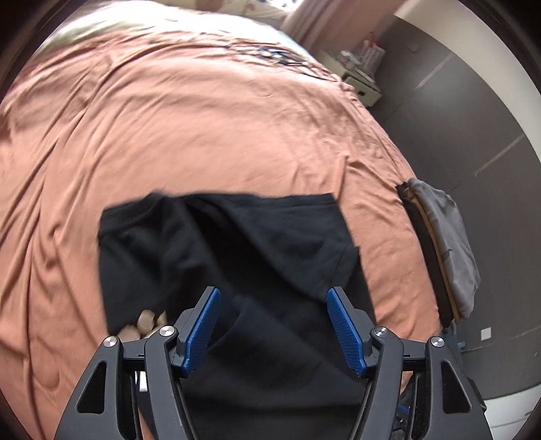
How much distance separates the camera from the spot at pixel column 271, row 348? The depth is 0.154 metres.
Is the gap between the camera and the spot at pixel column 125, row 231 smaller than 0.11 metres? No.
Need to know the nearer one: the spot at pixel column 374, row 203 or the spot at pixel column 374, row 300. The spot at pixel column 374, row 300 is nearer.
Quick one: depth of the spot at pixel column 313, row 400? Maybe 0.145 metres.
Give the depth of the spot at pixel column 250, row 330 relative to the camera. I'd estimate 0.152 metres.
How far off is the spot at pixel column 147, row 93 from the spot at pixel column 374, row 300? Roughly 0.485 metres.
